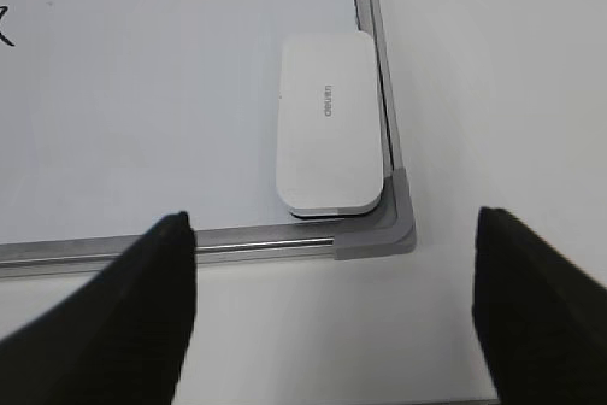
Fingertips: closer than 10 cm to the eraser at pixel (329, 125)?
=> No
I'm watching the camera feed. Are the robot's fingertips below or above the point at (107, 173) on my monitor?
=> The robot's fingertips appear below the point at (107, 173) in the 2D image.
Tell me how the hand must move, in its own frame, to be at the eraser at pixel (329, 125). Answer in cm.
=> Shift 0.2 cm right, 7.0 cm down and 21.6 cm forward.
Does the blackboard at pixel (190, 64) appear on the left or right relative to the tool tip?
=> That's left.
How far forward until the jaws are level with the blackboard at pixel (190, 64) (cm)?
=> Approx. 30.0 cm.
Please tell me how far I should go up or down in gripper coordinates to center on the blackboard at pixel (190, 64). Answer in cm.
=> You'd move 5.9 cm down.
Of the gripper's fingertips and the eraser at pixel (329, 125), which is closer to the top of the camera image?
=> The eraser at pixel (329, 125) is nearer the top of the camera image than the gripper's fingertips.
